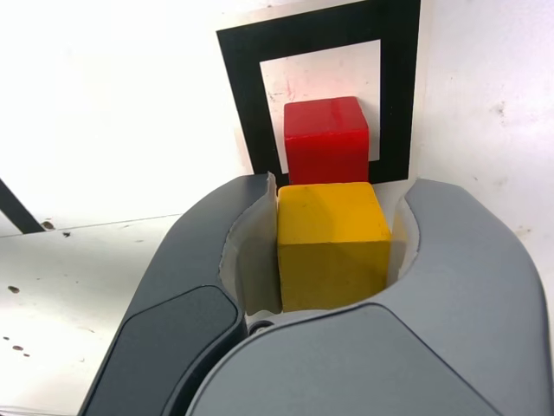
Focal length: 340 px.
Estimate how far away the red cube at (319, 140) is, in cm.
15.6
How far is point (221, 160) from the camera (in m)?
0.211
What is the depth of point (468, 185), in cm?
21.9
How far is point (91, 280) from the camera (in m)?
0.292
